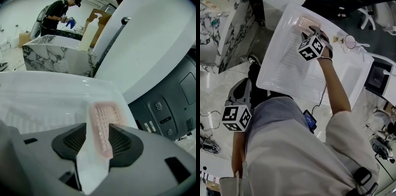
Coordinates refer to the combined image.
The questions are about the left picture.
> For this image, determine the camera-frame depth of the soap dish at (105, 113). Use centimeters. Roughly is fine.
15 centimetres
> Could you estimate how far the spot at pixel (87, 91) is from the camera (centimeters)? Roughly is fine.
16 centimetres
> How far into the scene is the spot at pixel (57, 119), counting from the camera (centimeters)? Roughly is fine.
12 centimetres
